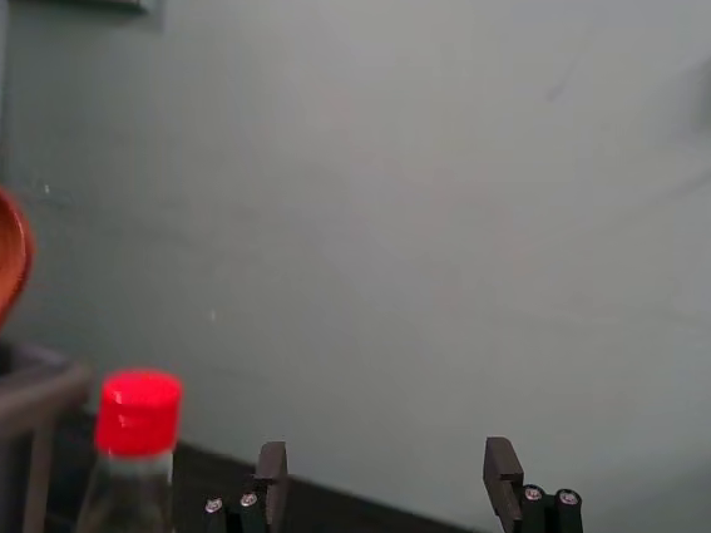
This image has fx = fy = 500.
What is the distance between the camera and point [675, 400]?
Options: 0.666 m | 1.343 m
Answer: 0.666 m
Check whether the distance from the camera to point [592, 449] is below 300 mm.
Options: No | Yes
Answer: No
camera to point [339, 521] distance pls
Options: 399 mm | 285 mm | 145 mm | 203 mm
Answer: 399 mm
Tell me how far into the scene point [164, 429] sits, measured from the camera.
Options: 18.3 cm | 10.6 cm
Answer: 18.3 cm
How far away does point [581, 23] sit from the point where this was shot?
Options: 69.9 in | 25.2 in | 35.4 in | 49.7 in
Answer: 25.2 in
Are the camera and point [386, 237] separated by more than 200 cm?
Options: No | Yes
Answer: No
